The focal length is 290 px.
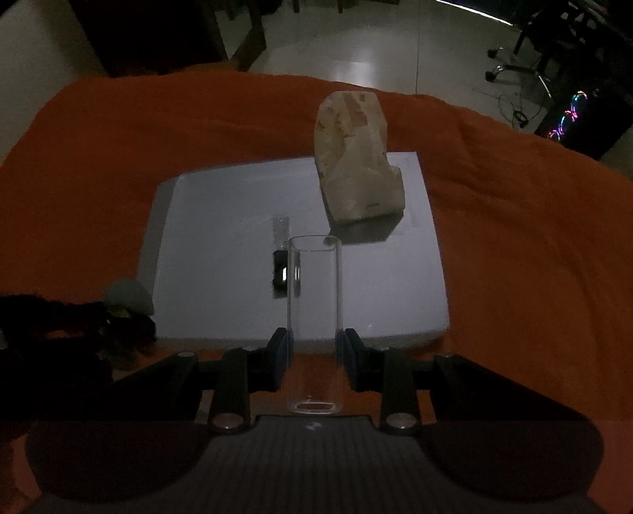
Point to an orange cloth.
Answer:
[119,166]

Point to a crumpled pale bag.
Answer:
(356, 158)

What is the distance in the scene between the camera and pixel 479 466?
0.133 feet

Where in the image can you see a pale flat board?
[222,222]

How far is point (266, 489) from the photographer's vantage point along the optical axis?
0.041 m

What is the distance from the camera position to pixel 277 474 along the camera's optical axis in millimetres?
44

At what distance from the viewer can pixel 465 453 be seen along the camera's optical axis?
0.146ft

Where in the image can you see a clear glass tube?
(315, 316)

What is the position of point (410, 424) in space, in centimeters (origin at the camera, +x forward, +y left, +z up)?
(5.7, -2.0, -3.5)

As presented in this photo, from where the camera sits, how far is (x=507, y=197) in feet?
1.100

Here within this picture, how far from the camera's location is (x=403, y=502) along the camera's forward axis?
0.120 feet

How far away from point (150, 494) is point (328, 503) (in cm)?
3.1

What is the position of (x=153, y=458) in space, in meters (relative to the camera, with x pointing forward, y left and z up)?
(0.043, 0.034, -0.038)

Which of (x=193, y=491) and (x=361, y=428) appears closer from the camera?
(x=193, y=491)

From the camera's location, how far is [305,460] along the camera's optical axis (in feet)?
0.159

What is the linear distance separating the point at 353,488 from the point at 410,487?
10mm

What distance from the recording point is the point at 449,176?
34.3 cm

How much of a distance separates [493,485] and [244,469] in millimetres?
46
